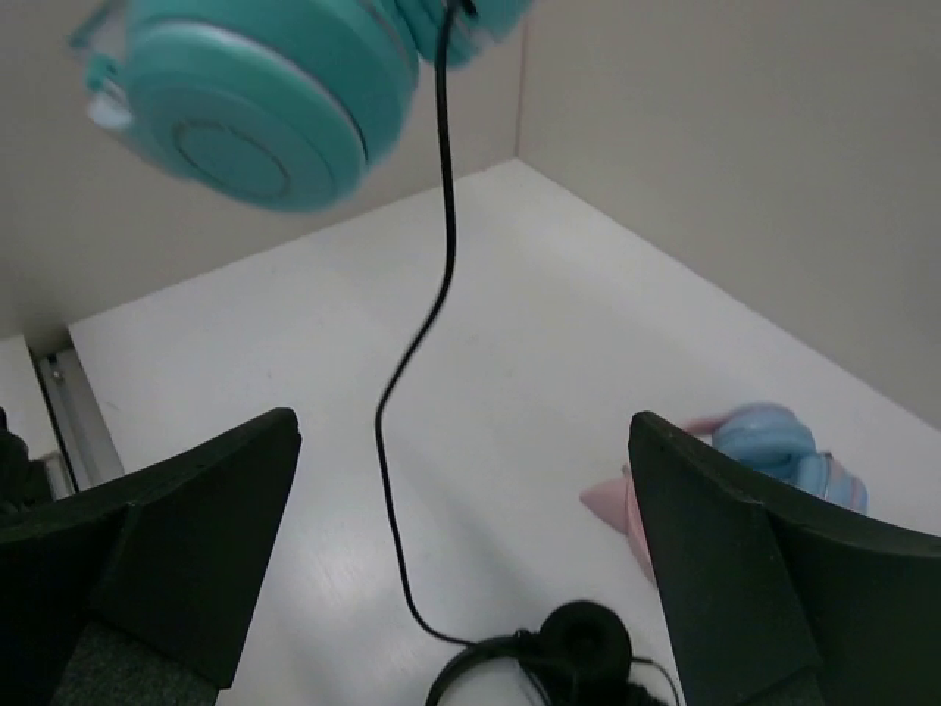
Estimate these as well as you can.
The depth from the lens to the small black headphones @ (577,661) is 40 cm.
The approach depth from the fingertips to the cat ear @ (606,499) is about 15 cm.
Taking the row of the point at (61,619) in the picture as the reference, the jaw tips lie above it.
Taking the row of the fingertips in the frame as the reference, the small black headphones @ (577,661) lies below it.
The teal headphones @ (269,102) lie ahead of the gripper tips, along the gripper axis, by 6 cm.
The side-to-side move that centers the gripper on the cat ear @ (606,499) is 12 cm right.
